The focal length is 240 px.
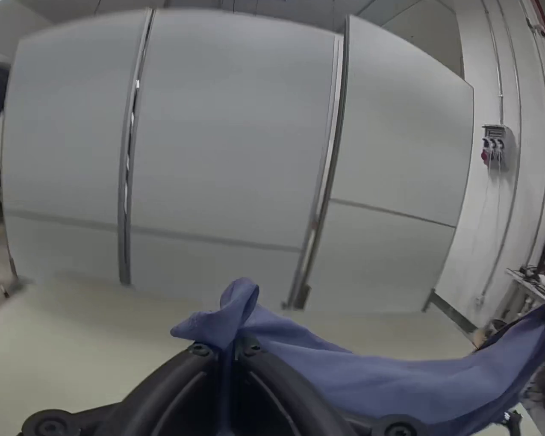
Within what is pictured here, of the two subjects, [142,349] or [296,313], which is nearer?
[142,349]

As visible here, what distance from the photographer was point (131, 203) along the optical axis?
1.094 metres

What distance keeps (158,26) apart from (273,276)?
4.921ft

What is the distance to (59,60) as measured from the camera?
0.803m

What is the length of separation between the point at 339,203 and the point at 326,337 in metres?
0.721

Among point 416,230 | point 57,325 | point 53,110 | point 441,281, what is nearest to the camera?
point 57,325

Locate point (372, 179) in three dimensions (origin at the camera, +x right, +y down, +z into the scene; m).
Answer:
(0.562, -0.214, 1.298)

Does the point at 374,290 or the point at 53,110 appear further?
the point at 374,290

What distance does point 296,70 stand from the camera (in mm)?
1095

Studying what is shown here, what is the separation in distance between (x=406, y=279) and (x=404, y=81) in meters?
1.278

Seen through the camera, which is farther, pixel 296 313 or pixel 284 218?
pixel 284 218

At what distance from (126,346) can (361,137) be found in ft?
4.524

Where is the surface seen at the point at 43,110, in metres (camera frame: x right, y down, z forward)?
(-1.236, -0.641, 0.852)

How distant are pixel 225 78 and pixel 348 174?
0.787 metres

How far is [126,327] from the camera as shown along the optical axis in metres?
0.603

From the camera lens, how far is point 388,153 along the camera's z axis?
128.3 centimetres

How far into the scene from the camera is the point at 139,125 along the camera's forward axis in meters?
1.013

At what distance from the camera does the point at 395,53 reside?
1.153 meters

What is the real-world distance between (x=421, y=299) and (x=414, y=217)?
0.720 m

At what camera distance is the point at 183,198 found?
1143mm

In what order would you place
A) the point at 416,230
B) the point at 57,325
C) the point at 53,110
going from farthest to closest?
the point at 416,230
the point at 53,110
the point at 57,325

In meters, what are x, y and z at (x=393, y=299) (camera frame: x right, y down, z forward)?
(0.879, 0.558, 1.561)

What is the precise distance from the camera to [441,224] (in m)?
1.492
